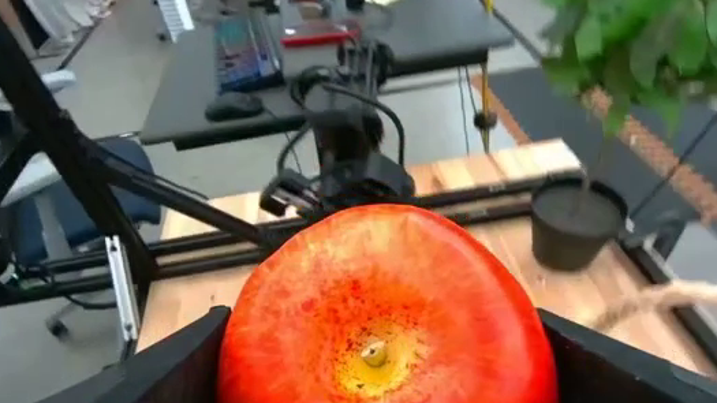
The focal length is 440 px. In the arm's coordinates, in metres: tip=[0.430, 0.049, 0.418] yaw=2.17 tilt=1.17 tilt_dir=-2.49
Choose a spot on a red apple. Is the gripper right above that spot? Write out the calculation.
Red apple: pixel (384, 349)
Where the gripper would land: (384, 323)
Error right in the image ≈ -0.001 m
Error up in the image ≈ -0.020 m
Image right, in the arm's axes = (cos(yaw), sin(yaw)) = (cos(2.17), sin(2.17)) = (-0.564, 0.826)
Image up, in the arm's axes = (-sin(yaw), cos(yaw)) = (-0.826, -0.564)
Move = error right × image right + error up × image up = -0.001 × (-0.564, 0.826) + (-0.020) × (-0.826, -0.564) = (0.017, 0.010) m
New position = tip + move = (0.430, 0.049) + (0.017, 0.010) = (0.447, 0.059) m
Distance to move = √(0.017² + 0.010²) = 0.01972 m
Lined up (within 0.02 m)? 0.01972 < 0.02, so yes
